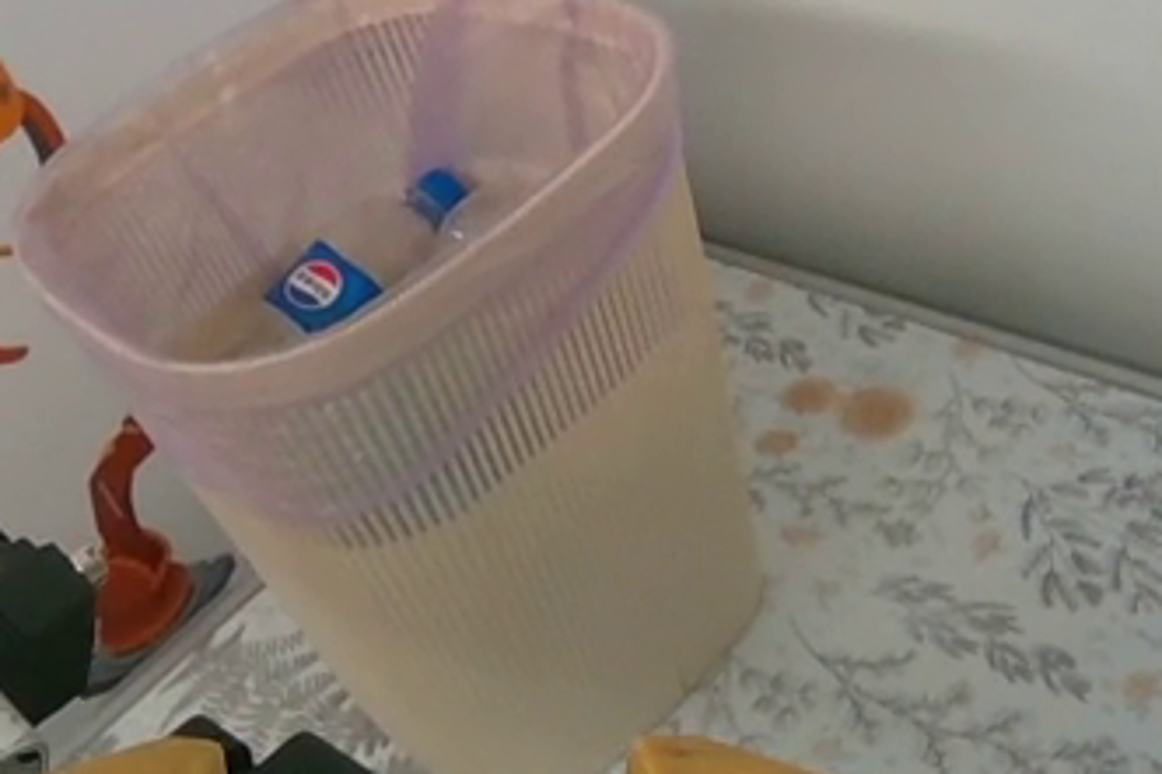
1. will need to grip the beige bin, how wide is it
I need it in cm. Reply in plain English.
22.9 centimeters
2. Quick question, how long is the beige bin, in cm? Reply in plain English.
My estimate is 37.2 centimeters.
